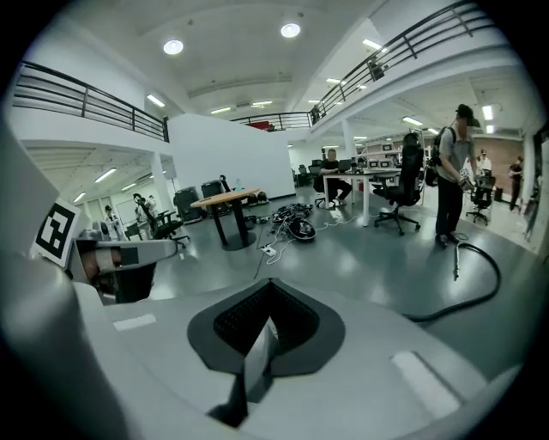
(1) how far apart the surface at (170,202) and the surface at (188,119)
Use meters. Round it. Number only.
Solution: 2.6
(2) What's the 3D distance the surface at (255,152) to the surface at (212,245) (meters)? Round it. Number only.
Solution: 3.0
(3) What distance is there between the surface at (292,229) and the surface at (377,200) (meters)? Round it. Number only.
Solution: 2.3
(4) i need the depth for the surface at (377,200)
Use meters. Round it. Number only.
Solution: 2.5
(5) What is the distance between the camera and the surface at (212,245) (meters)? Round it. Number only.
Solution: 2.0
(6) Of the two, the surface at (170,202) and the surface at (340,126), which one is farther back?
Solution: surface at (340,126)
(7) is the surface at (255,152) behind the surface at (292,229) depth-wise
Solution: yep
